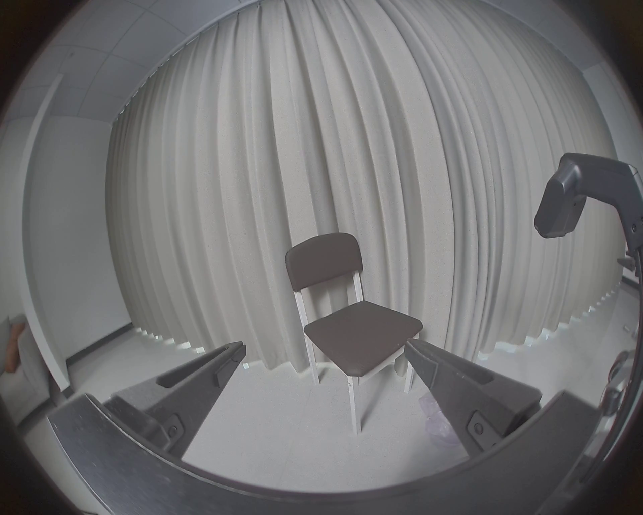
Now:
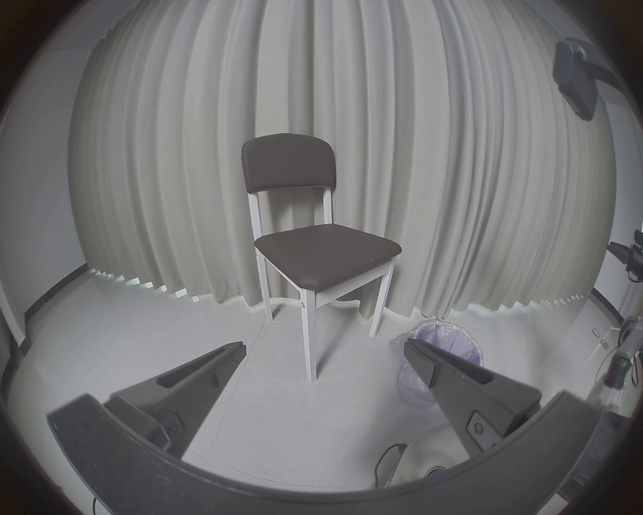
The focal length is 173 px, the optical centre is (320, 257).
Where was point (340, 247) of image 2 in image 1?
[373, 333]
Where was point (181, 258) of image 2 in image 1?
[234, 333]
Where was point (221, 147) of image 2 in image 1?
[264, 248]
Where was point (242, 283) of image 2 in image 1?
[290, 352]
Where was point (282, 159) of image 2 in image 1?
[317, 260]
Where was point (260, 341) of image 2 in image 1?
[310, 403]
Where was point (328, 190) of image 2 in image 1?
[356, 273]
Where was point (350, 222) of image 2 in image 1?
[378, 298]
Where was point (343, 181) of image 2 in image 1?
[368, 261]
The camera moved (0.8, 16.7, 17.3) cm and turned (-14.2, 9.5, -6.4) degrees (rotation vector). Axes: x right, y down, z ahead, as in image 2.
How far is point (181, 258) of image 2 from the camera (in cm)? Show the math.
In image 1: (234, 333)
Lens distortion: too large to triangulate
Depth by eye ≈ 80.0 cm
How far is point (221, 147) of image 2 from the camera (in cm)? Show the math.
In image 1: (264, 248)
Lens distortion: too large to triangulate
Depth by eye ≈ 56.7 cm
